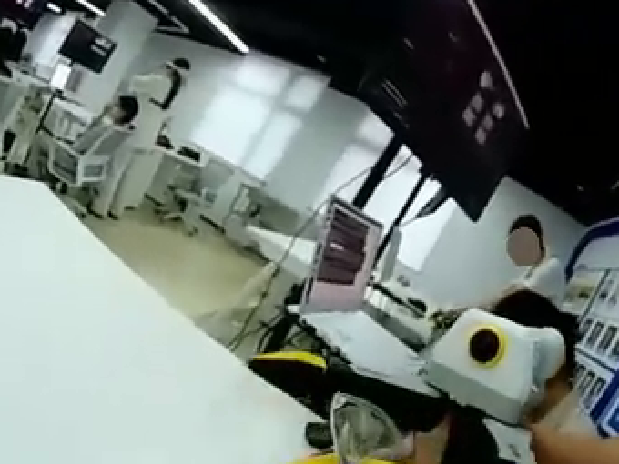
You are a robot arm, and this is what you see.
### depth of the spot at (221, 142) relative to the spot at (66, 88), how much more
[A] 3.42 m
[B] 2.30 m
B

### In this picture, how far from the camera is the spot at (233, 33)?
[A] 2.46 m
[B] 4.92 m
B

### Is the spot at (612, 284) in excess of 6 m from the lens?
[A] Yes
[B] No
B

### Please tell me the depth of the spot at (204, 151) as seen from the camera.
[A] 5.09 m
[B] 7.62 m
A

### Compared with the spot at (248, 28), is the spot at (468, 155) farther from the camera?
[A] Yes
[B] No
B

